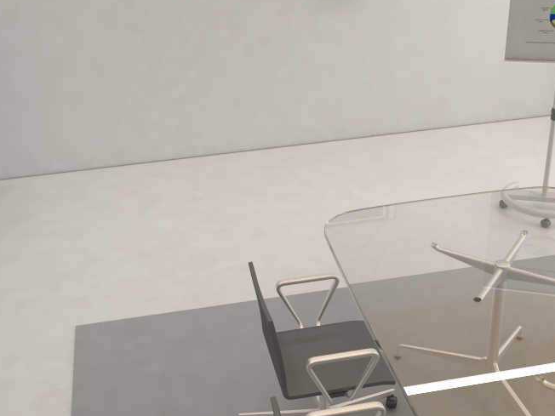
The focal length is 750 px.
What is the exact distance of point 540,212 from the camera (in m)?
3.64

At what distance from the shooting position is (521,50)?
183 inches

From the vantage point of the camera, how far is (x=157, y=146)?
6006 millimetres

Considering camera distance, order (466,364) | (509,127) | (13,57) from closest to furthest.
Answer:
(466,364), (13,57), (509,127)

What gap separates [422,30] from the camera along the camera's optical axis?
6032 mm

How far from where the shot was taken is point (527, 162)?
5812mm

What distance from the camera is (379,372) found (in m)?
3.11

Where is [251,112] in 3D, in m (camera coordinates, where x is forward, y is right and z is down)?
(6.05, -0.21, -0.77)

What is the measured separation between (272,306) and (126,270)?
0.99m

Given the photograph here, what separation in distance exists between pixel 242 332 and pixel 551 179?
9.10ft

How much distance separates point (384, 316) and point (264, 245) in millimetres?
1976

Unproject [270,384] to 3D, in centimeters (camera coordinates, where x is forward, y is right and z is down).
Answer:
(370, -4, 85)

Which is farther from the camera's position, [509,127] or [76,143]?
[509,127]

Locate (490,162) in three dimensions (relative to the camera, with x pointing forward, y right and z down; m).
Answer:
(5.85, 1.63, -0.35)

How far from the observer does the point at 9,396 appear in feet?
12.0

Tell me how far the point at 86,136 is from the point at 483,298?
3.74 m

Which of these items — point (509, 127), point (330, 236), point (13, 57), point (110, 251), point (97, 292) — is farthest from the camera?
point (509, 127)

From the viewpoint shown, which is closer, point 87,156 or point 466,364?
point 466,364

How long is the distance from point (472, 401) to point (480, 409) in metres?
0.04

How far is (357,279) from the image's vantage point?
3176 millimetres

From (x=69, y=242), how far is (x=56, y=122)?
48.5 inches

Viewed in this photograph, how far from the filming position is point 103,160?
5.96m

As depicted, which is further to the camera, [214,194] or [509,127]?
[509,127]
